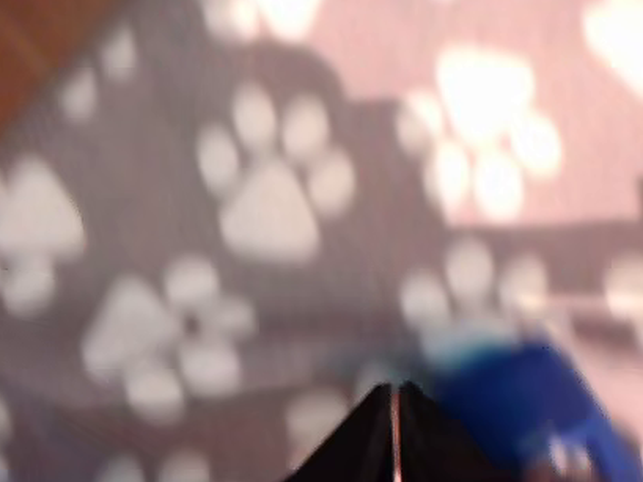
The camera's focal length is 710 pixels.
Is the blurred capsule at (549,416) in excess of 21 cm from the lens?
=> nope
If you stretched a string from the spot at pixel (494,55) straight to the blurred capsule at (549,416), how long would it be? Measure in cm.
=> 7.2 cm or so.
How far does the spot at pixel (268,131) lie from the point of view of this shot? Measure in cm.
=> I'd estimate 14.8 cm.
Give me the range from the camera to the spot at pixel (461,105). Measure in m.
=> Its depth is about 0.144 m.
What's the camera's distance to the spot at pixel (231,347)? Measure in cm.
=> I'd estimate 13.9 cm.
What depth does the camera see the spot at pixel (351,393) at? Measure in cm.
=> The spot at pixel (351,393) sits about 13.6 cm away.
